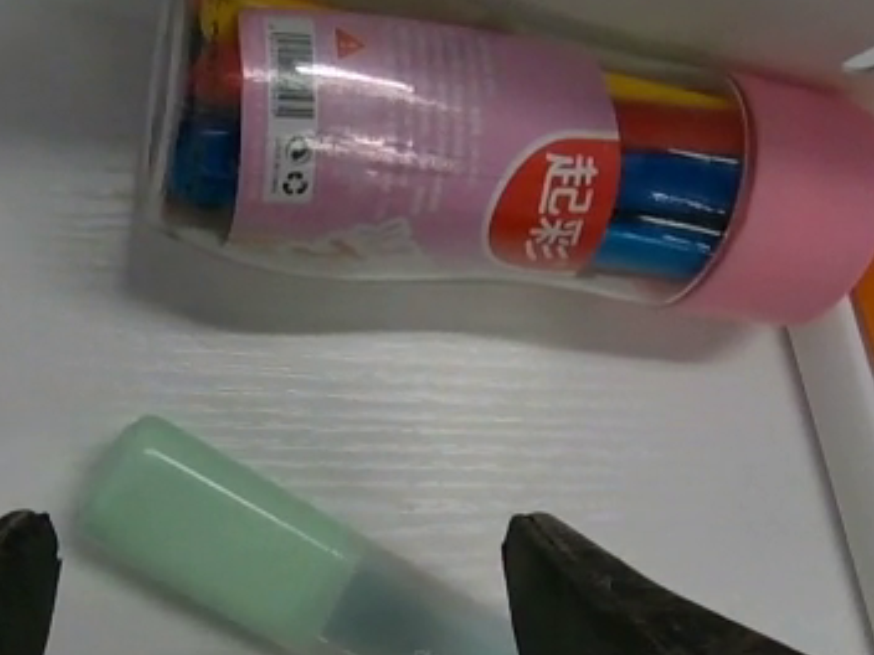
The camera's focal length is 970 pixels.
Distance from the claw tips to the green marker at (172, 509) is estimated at 2 centimetres.
